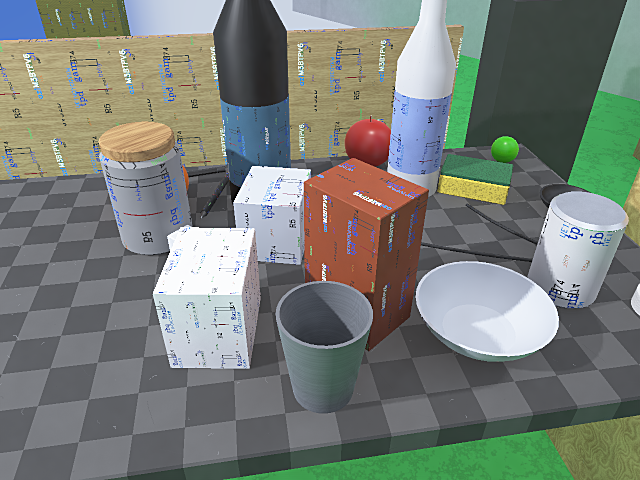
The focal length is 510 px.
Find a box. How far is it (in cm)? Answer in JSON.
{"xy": [366, 238], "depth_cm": 43.8}
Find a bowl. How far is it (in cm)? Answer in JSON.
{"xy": [486, 311], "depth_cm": 55.0}
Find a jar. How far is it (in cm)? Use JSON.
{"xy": [145, 184], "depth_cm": 57.1}
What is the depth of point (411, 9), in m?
4.638
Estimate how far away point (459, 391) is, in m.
0.469
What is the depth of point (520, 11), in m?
1.629
